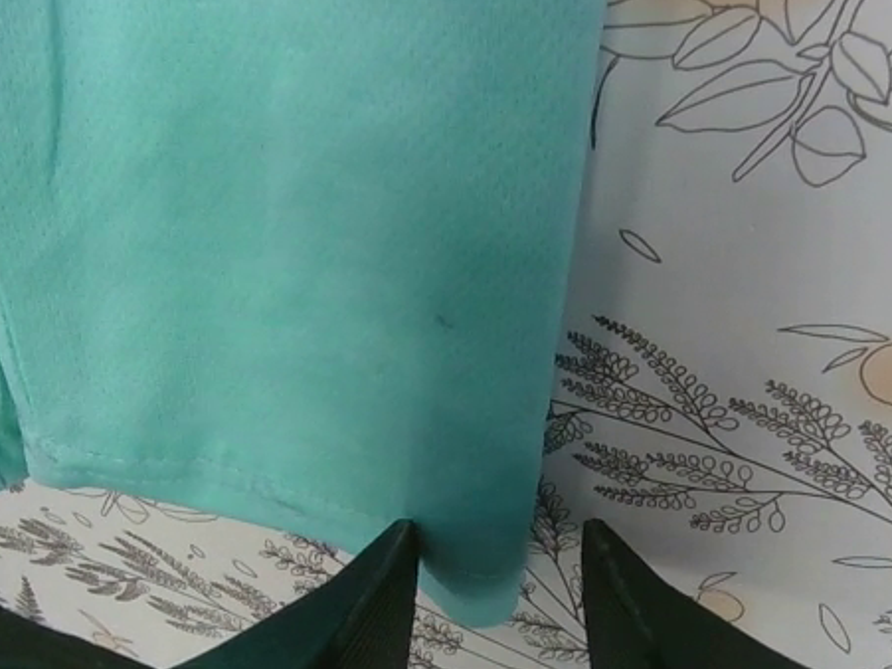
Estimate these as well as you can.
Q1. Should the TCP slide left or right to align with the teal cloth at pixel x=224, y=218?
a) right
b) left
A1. b

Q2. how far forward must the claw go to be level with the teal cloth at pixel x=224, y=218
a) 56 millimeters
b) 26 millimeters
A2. b

